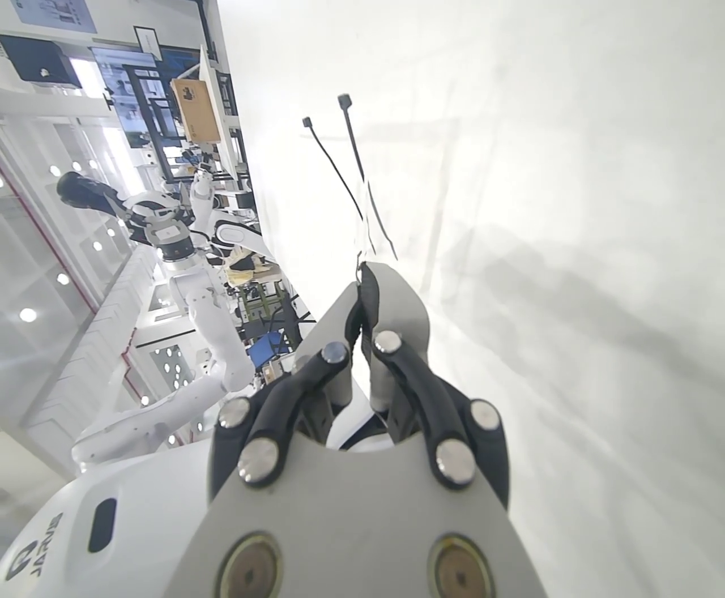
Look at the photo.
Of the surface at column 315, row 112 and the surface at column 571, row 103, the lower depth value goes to the surface at column 571, row 103.
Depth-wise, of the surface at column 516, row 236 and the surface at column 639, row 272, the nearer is the surface at column 639, row 272.
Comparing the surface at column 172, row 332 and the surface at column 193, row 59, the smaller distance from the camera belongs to the surface at column 193, row 59.
